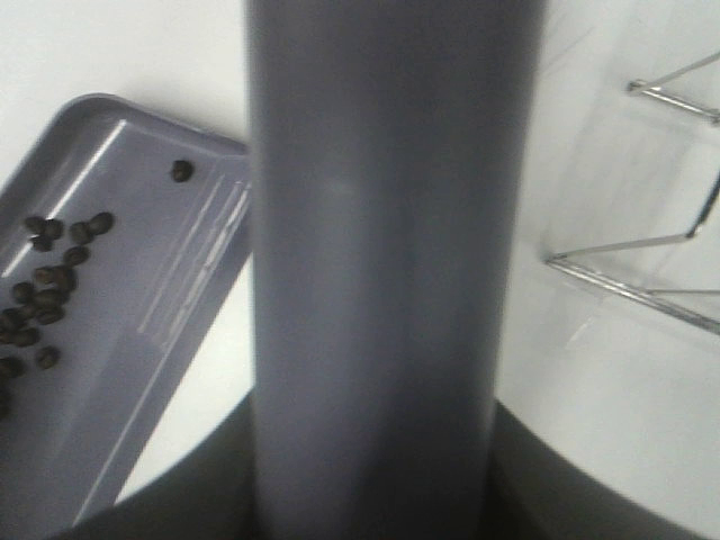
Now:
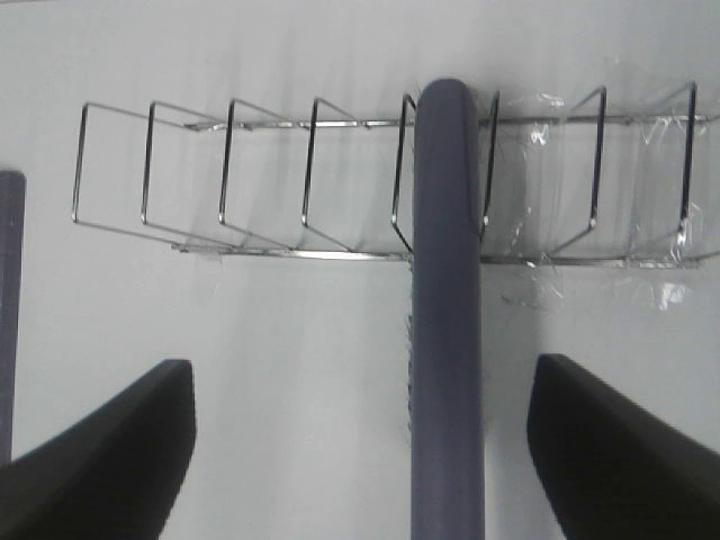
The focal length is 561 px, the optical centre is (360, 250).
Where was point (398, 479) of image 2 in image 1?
out of view
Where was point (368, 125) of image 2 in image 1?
out of view
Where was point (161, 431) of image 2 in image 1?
on the gripper
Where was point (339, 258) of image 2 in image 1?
out of view
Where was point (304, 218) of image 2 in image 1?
out of view
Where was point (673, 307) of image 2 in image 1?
out of view
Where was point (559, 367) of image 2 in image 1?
on the gripper
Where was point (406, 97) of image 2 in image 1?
out of view
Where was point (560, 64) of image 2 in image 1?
out of view
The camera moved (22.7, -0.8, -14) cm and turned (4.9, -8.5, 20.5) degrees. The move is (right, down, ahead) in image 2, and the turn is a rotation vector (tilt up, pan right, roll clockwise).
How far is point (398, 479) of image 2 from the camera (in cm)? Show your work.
Match in image 1: out of view, so can't triangulate
Depth by eye ~ 33.4 cm
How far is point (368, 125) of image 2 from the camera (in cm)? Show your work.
Match in image 1: out of view, so can't triangulate
Depth by eye ~ 34.6 cm
